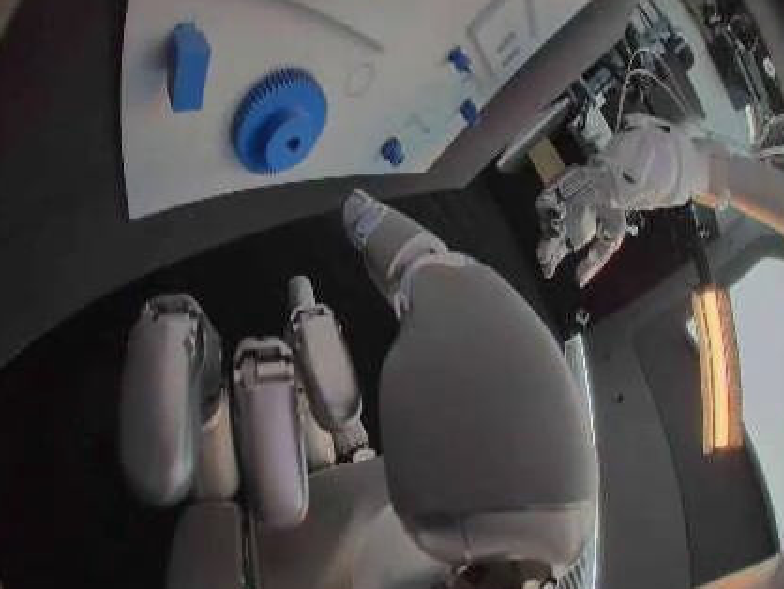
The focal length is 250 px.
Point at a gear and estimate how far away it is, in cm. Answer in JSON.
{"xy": [280, 120], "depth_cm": 11.8}
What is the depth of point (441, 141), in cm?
33.2
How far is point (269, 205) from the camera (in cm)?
21.7
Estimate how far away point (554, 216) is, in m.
0.233
